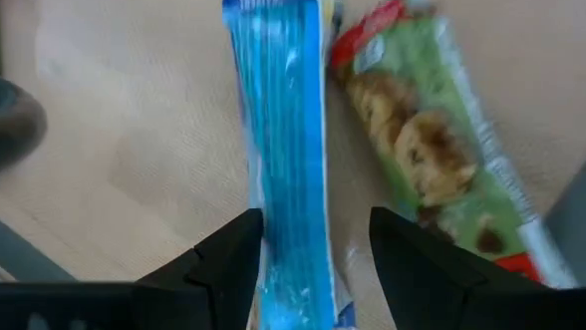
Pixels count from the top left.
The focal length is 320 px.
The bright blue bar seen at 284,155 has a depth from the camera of 9.9 cm.
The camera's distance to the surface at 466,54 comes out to 10.9 cm.
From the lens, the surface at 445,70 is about 9.6 cm away.
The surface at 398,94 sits 10.0 cm from the camera.
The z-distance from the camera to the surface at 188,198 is 14.0 cm.
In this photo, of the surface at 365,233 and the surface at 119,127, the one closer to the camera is the surface at 365,233.
